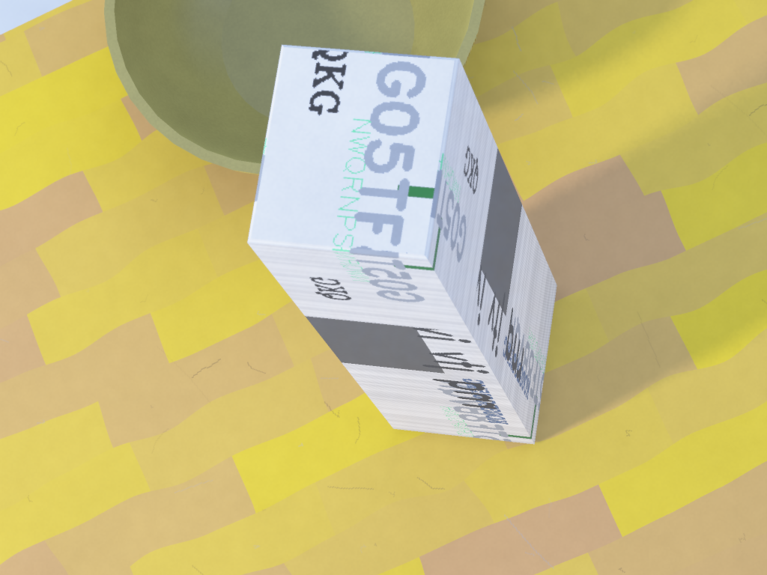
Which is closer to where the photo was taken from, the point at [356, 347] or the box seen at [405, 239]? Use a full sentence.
From the camera's viewpoint, the closer of the point at [356, 347] and the box seen at [405, 239] is the box seen at [405, 239].
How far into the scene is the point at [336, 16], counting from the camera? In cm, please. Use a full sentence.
Judging by eye, the point at [336, 16] is 75.3 cm from the camera.
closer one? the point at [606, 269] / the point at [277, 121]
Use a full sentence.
Of the point at [606, 269] and the point at [277, 121], the one in front from the camera's view is the point at [277, 121].
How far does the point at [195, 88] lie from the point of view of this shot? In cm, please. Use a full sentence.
Measured from the camera, the point at [195, 88] is 74.6 cm away.
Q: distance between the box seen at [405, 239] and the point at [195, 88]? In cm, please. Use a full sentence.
Going straight from the box seen at [405, 239] to the point at [195, 88] covers 21.2 cm.
